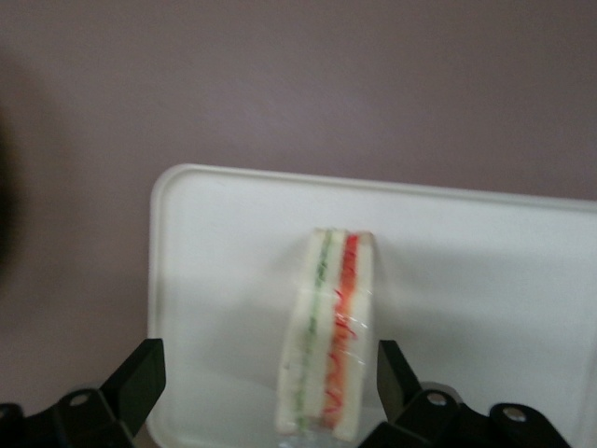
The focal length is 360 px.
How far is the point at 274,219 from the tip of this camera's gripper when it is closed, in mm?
146

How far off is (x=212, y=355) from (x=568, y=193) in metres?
0.314

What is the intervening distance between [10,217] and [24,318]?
97mm

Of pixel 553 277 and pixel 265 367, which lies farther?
pixel 265 367

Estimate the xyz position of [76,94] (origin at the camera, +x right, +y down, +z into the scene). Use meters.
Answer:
(-0.192, -0.114, 0.306)

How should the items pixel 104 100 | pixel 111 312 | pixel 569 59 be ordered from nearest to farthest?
pixel 569 59
pixel 104 100
pixel 111 312

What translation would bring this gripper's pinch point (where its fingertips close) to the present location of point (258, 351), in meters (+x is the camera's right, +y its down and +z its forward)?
(-0.025, 0.054, 0.151)

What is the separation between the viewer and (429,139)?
0.897ft

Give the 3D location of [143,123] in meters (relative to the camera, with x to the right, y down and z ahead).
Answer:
(-0.132, -0.088, 0.302)

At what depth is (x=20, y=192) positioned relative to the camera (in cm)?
32.6

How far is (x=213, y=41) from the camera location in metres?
0.286

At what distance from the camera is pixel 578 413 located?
285 mm

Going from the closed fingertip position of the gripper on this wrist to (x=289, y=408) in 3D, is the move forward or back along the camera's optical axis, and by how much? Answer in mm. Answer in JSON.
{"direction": "forward", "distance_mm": 50}

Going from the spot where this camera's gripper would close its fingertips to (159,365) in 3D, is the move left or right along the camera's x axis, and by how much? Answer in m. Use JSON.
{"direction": "left", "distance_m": 0.045}

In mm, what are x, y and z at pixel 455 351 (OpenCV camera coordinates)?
(125, 99, 292)

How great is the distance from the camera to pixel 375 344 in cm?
30.0

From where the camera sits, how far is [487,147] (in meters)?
0.269

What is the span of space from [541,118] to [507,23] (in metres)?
0.071

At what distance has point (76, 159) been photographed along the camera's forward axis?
0.315 m

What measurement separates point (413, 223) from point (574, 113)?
0.136 meters

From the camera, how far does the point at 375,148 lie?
280 mm

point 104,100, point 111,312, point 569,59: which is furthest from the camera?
point 111,312

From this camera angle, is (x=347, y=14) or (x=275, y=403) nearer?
(x=347, y=14)

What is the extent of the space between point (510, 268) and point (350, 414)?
0.167m

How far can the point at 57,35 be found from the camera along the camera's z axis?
302 mm

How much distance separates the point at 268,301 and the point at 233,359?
64 millimetres

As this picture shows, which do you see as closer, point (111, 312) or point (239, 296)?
point (239, 296)
